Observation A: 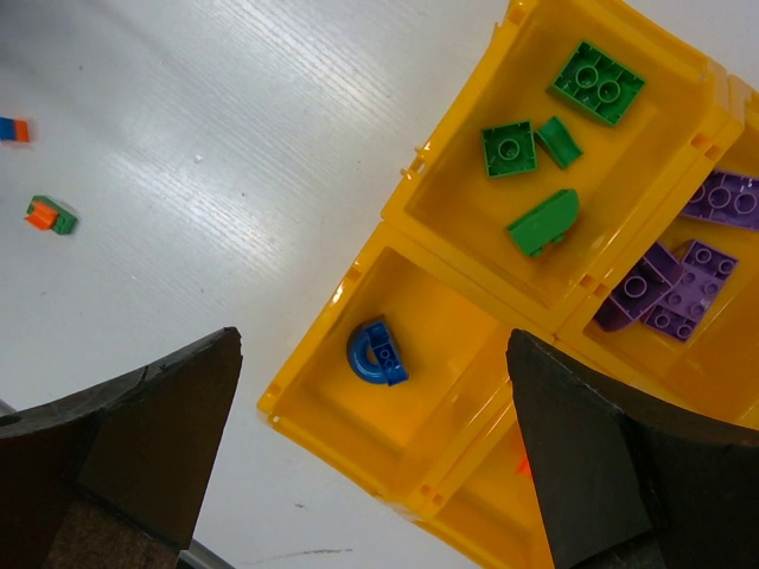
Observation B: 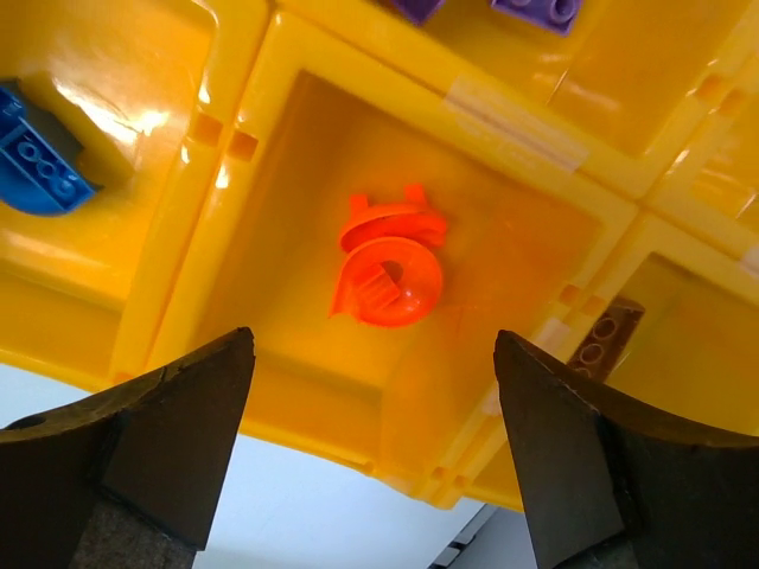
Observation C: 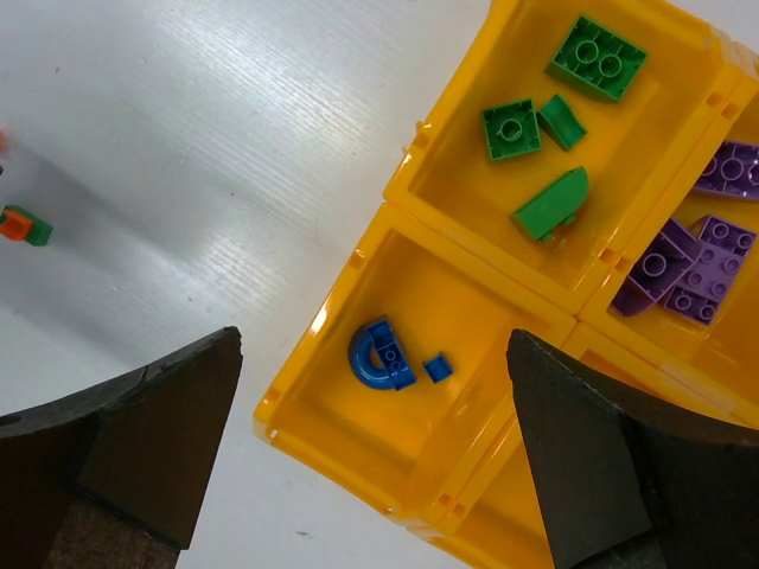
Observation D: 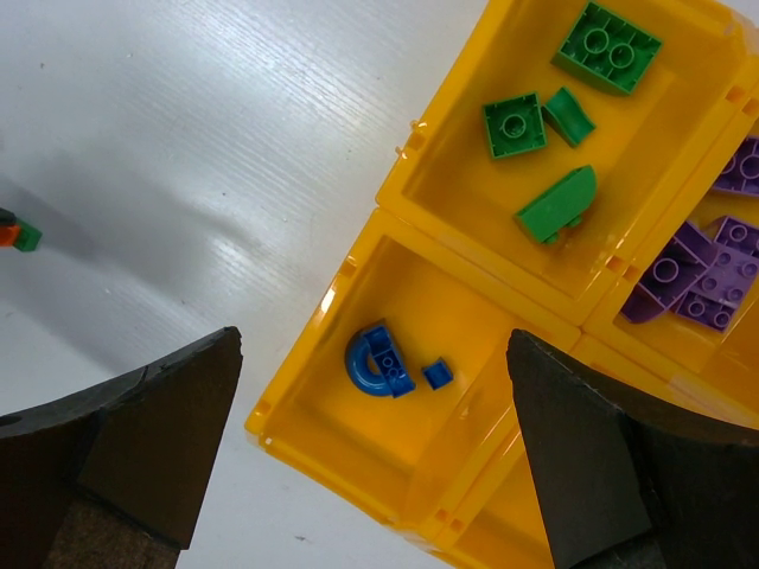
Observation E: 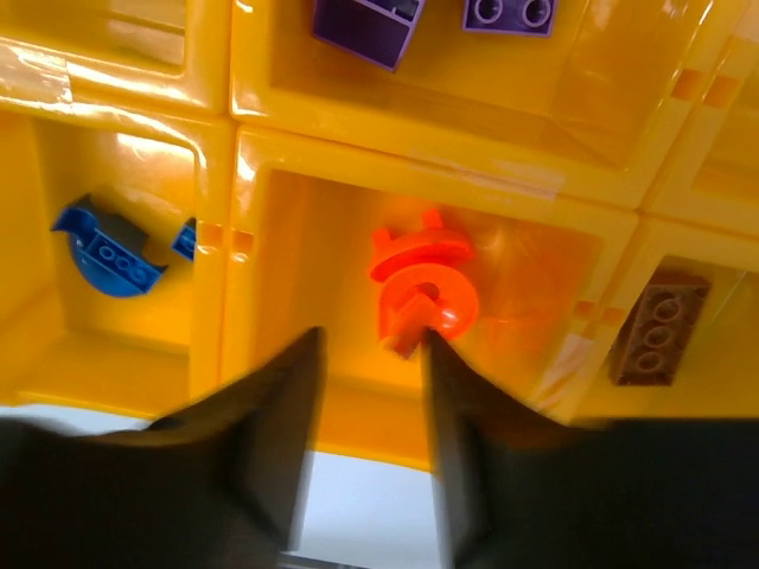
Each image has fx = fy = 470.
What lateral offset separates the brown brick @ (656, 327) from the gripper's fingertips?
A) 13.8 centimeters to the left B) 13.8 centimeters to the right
B
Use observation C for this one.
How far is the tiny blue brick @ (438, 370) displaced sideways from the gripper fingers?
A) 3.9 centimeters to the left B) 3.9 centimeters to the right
B
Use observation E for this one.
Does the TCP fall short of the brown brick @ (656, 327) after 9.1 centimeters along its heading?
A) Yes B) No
B
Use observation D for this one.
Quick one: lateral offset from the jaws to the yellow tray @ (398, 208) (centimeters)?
0.9 centimeters to the right
